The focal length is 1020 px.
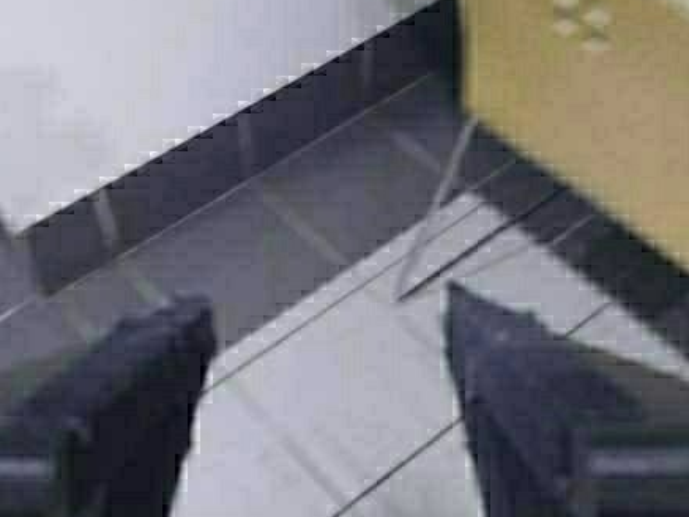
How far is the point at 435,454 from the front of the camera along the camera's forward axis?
1.46m

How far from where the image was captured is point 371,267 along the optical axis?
1668mm

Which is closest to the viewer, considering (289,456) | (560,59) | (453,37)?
(560,59)

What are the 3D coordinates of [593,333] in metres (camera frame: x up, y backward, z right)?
(-0.117, -1.578, 0.389)

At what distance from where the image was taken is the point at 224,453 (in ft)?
4.82

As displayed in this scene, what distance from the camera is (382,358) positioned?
5.128 feet

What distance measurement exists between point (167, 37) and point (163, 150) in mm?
211

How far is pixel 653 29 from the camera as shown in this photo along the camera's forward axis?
2.992ft

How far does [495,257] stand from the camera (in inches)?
66.03

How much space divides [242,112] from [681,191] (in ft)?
2.79

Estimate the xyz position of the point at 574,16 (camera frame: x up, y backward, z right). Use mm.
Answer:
(238, -988, 225)

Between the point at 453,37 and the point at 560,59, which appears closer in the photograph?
the point at 560,59

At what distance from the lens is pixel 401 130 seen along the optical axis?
185.7 cm

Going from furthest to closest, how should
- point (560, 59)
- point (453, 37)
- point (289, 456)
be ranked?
1. point (453, 37)
2. point (289, 456)
3. point (560, 59)

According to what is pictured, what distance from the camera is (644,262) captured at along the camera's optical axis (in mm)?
1667

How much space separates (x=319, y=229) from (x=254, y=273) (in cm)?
13.9

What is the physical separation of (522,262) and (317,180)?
387 millimetres

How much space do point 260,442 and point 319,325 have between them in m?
0.22

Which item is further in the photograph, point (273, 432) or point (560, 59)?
point (273, 432)

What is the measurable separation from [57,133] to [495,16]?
663 mm

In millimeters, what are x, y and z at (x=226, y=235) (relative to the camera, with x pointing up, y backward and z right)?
(38, -1710, -199)

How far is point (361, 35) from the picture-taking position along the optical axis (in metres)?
1.75
